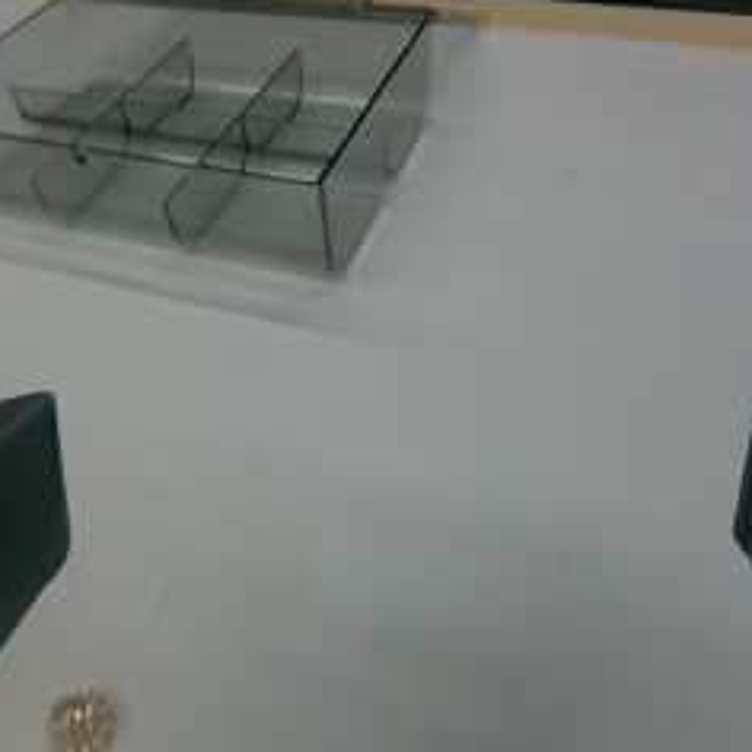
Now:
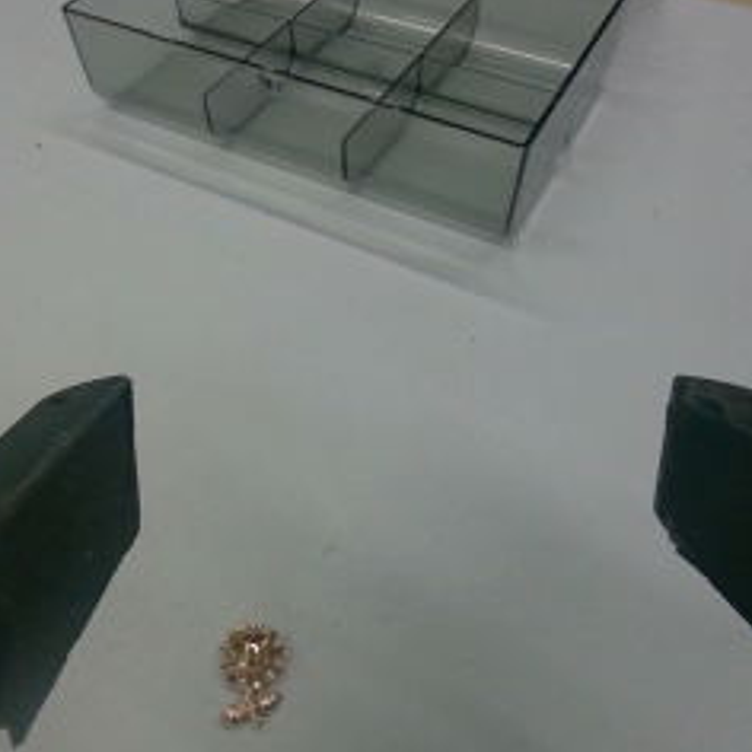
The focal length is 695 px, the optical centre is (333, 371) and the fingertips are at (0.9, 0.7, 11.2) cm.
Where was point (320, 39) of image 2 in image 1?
[158, 115]
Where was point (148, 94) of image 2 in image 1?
out of view
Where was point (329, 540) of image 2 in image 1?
[164, 591]
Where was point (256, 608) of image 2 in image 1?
[83, 674]
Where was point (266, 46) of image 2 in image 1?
[96, 127]
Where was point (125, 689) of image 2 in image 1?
out of view
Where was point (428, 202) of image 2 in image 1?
[260, 250]
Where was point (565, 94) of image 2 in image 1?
[359, 130]
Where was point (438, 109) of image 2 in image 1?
[268, 163]
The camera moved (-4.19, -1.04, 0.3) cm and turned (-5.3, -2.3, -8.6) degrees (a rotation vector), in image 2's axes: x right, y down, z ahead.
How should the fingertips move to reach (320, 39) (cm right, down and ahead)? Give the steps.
Match in image 1: (158, 115)
Lens distortion: small
With the camera's turn undone = (158, 115) rotated by (5.3, 2.3, 8.6) degrees = (227, 20)
Shift in x = 227 - 320 = -93 px
Pixels from centre = 227 - 333 = -106 px
Depth = (focal length × move right - pixels from centre × move ahead) / shift = (695 × (-4.19) - (-106) × 0.3) / (-93) = (-2912.05 - (-31.8)) / (-93) = -2880.25 / (-93) = 31.0 cm
Right of the camera = (x - centre x) × depth / focal length = (320 - 333) × 31.0 / 695 = -0.6 cm
Down from the camera = (y - centre y) × depth / focal length = (39 - 371) × 31.0 / 695 = -14.8 cm
Offset = (right, down, depth) - fingertips = (-0.6, -14.8, 31.0) - (0.9, 0.7, 11.2) = (-1.5, -15.5, 19.8) cm
Would the fingertips close on that exact spot? no
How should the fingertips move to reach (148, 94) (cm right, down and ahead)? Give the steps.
Match in image 1: out of view, so can't triangulate
Estimated depth ≈ 26.5 cm
Right of the camera = (x - centre x) × depth / focal length = (148 - 333) × 26.5 / 695 = -7.1 cm
Down from the camera = (y - centre y) × depth / focal length = (94 - 371) × 26.5 / 695 = -10.6 cm
Offset = (right, down, depth) - fingertips = (-7.1, -10.6, 26.5) - (0.9, 0.7, 11.2) = (-8.0, -11.3, 15.3) cm
Would the fingertips close on that exact spot? no
